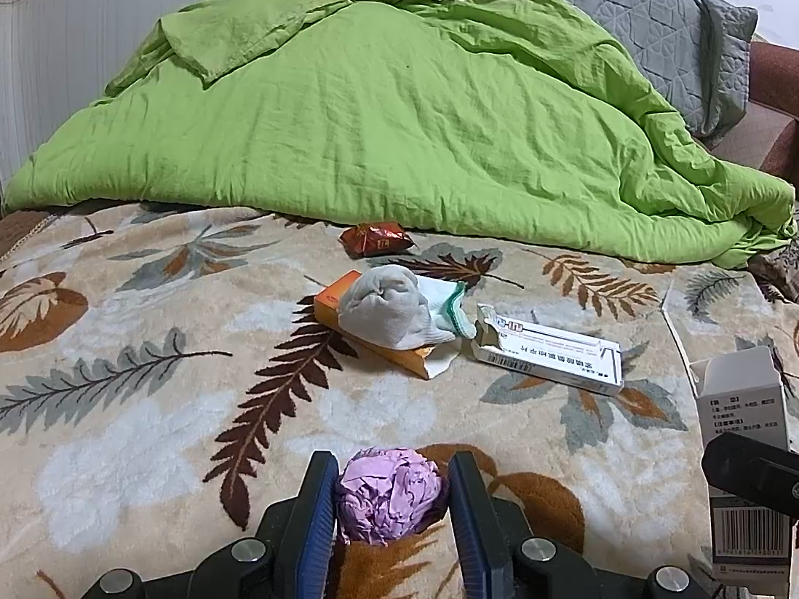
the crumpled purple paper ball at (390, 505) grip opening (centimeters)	2.8
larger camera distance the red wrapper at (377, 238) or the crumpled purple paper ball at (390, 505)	red wrapper
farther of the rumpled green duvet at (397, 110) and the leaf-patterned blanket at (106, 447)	rumpled green duvet
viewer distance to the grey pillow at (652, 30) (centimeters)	64.3
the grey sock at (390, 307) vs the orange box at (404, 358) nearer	grey sock
